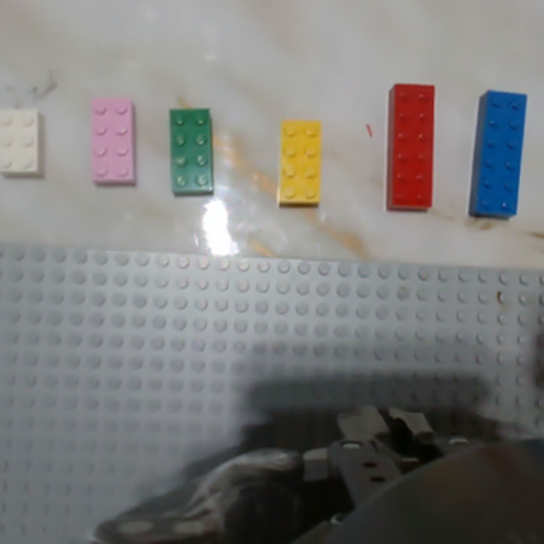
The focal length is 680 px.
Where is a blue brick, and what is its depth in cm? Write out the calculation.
Pixel: (499, 138)
Endpoints: (492, 217), (503, 92)
Apparent size = √((503 - 492)² + (217 - 92)²) = 125 px
Actual size ≈ 5.0 cm
Distance = focal length × actual size / apparent size = 680 × 5.0 / 125 = 27.2 cm
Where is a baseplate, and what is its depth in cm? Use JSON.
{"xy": [12, 383], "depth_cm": 26.4}
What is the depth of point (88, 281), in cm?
26.8
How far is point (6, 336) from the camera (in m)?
0.265
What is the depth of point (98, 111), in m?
0.263
